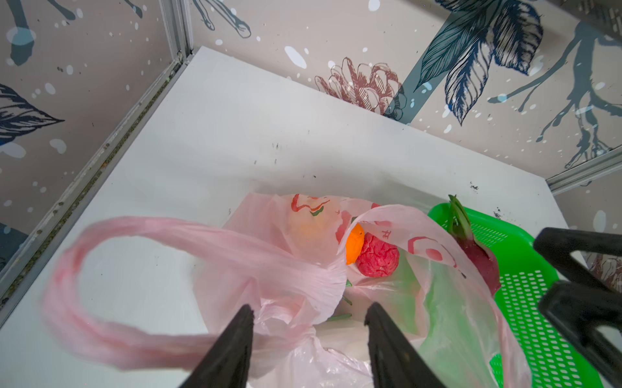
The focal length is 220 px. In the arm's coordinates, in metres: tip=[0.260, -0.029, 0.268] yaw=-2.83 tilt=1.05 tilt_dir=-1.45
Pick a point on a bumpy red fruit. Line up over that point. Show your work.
Bumpy red fruit: at (377, 259)
Where the gripper would land: (251, 326)
Gap right in the picture: about 0.178 m
Gap up in the picture: about 0.086 m
Picture right, in the arm's axes = (cos(yaw), sin(yaw)) = (cos(-2.83), sin(-2.83)) = (-0.952, -0.307)
Picture up, in the arm's axes = (-sin(yaw), cos(yaw)) = (0.307, -0.952)
Move = gap right * picture right + gap up * picture up = 0.178 * (-0.952, -0.307) + 0.086 * (0.307, -0.952) = (-0.143, -0.137) m
Target = tip + move = (0.260, -0.029) + (-0.143, -0.137) = (0.117, -0.166) m
Length of the move = sqrt((-0.143)^2 + (-0.137)^2) = 0.198 m
Lined up already (within 0.02 m)? 0.198 >= 0.02, so no
